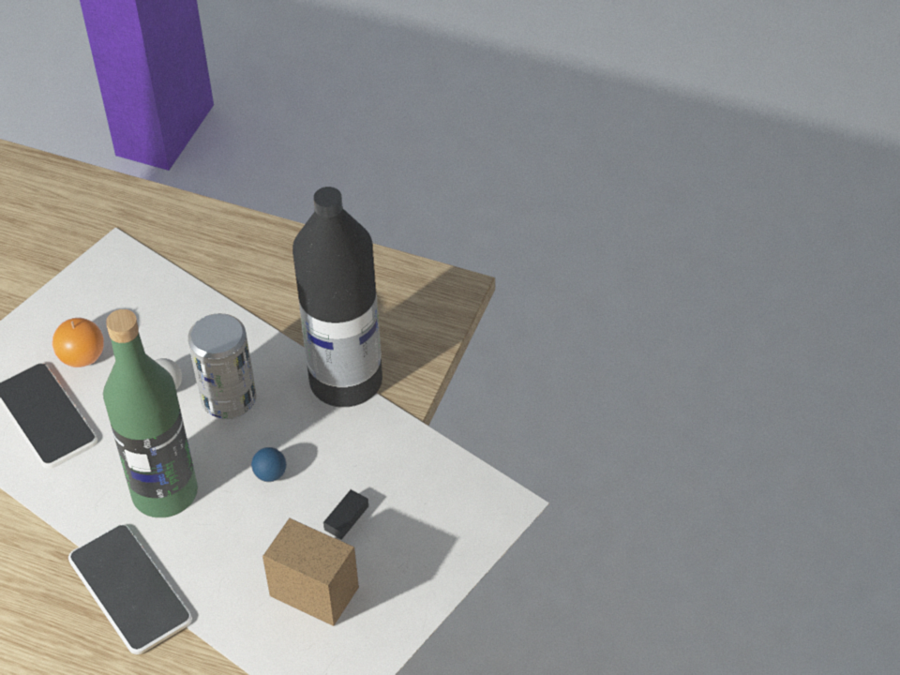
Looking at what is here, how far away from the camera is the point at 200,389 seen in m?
2.004

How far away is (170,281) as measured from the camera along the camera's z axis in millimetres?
2168

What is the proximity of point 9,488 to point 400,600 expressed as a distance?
0.473 meters

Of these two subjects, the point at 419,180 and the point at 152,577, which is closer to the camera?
the point at 152,577

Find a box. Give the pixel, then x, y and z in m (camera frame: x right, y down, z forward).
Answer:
(311,571), at (-0.144, 0.243, 1.800)

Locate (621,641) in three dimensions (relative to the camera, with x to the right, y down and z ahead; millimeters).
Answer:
(266, 472, 2689)

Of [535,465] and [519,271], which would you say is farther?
[519,271]

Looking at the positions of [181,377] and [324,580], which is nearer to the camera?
[324,580]

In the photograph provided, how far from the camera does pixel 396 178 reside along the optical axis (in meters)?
3.332

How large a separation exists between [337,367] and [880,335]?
140.8 centimetres

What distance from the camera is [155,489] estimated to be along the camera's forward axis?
6.236 ft

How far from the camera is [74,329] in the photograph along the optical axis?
6.720ft

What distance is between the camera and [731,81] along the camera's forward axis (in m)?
3.491

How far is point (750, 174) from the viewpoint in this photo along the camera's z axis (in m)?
3.324

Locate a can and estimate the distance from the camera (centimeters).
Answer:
(222, 366), 194.9 centimeters

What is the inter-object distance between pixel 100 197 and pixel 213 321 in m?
0.390

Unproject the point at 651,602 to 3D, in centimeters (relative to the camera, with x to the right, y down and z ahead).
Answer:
(31.7, 41.8, 273.3)

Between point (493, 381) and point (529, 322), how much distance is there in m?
0.148

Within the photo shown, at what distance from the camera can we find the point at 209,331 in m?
1.957
